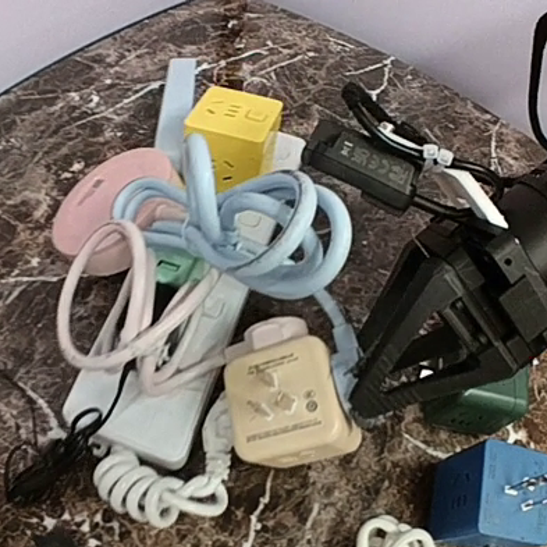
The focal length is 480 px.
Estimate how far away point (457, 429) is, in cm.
31.7
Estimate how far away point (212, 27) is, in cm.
54.8
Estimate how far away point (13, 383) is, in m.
0.290
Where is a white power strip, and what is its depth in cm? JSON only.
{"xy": [155, 427], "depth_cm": 25.7}
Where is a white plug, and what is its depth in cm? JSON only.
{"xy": [291, 421], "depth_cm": 23.0}
